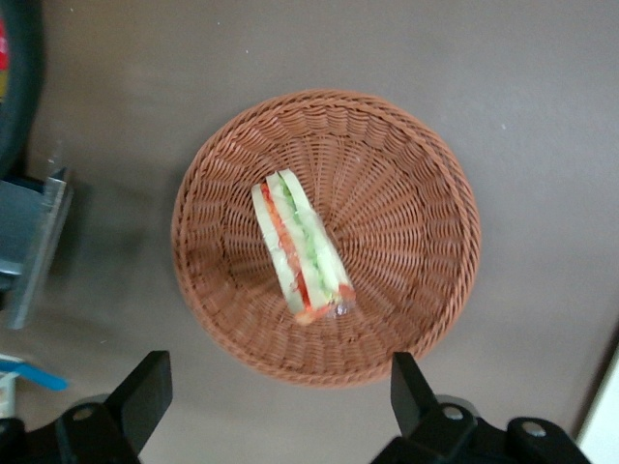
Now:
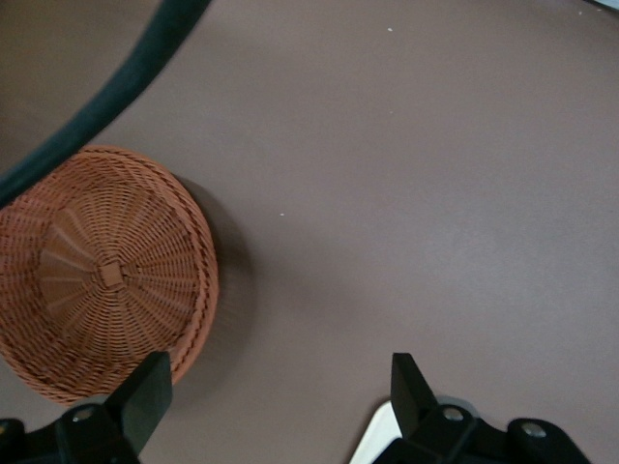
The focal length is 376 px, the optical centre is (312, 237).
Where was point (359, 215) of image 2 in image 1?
[597, 104]
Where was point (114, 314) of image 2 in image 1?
hidden
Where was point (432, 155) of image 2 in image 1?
out of view
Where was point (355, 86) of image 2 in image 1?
out of view
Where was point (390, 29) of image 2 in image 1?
out of view
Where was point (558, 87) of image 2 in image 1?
out of view
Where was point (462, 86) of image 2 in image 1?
out of view
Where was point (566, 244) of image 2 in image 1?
out of view
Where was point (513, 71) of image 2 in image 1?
out of view
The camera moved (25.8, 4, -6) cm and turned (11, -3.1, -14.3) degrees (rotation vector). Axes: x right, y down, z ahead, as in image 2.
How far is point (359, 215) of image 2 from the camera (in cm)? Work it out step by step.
In image 1: (597, 104)
Lens distortion: small
Corrected for the turn = (597, 104) rotated by (-11, 3.1, 14.3) degrees = (637, 253)
Disparity in x = 637 − 359 = 278 px
Pixels from centre = 637 − 312 = 325 px
Depth = (focal length × move right − pixels from centre × move ahead) ÷ disparity = (376 × 25.8 − 325 × (-6)) ÷ 278 = (9700.8 − (-1950)) ÷ 278 = 11650.8 ÷ 278 = 41.9 cm
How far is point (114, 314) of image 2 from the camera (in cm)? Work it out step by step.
In image 1: hidden, so can't triangulate
Depth ≈ 44.7 cm
